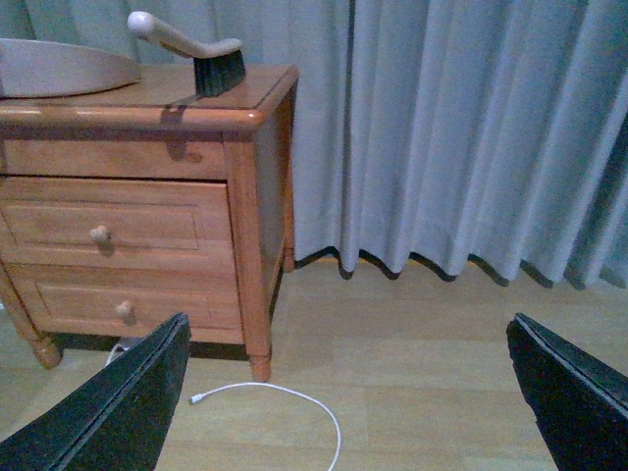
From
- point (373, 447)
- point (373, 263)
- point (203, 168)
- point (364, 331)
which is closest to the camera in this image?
point (203, 168)

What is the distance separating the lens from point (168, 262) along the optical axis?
57.0 cm

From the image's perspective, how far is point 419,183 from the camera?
0.857 metres

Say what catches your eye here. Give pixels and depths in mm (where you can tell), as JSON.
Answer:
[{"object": "white cable", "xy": [298, 394]}, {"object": "nightstand", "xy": [245, 196], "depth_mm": 505}]

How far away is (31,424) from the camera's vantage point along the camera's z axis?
0.065 m

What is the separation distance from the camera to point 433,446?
0.628 metres

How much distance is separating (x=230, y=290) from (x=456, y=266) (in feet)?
2.067

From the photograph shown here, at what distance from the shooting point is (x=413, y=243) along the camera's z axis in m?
0.995

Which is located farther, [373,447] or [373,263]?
[373,263]

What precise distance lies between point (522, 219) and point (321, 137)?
50.1cm

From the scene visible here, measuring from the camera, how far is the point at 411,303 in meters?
0.913

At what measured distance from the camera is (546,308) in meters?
0.907

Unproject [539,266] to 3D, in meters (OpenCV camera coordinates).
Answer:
(0.573, 0.066, 0.984)

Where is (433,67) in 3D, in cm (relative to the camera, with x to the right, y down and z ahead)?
(21.8, -31.6, 70.7)

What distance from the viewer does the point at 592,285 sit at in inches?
38.97

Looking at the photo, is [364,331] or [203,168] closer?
[203,168]

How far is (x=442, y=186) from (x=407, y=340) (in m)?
0.354

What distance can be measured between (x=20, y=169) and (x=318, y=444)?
59.5cm
